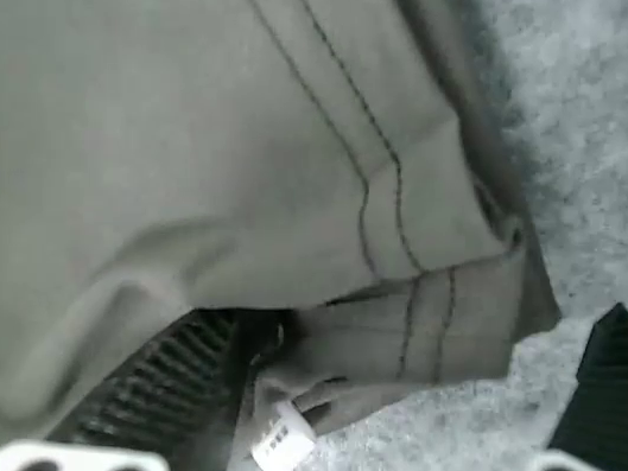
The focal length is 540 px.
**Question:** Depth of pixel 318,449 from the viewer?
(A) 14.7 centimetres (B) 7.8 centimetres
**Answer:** A

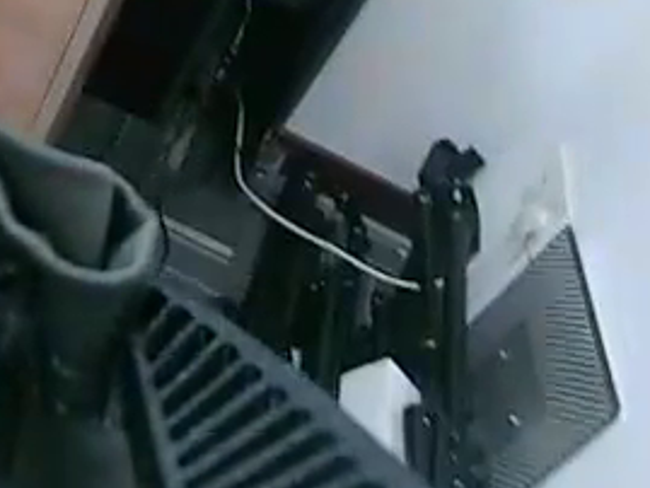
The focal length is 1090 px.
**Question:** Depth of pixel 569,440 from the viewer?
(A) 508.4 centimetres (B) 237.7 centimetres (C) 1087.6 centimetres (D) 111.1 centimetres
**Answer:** D

